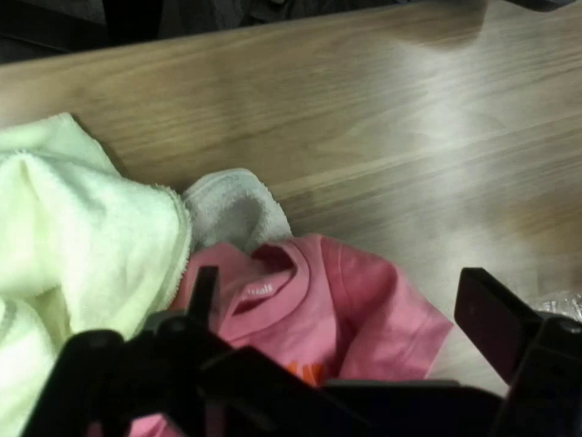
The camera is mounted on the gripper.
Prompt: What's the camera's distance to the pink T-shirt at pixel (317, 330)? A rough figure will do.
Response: 9 inches, roughly.

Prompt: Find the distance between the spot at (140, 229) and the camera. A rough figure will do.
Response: Around 9 inches.

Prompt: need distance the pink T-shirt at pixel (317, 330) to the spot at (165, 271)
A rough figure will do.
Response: 3 inches

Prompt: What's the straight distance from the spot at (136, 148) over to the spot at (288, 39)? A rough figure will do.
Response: I get 5 inches.

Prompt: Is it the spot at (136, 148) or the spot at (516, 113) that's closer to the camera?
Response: The spot at (136, 148) is closest.

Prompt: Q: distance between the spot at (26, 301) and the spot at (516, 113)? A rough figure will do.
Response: About 15 inches, straight-line.

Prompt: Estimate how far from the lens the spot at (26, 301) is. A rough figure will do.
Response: Roughly 8 inches.

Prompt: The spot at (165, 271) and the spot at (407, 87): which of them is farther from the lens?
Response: My answer is the spot at (407, 87).

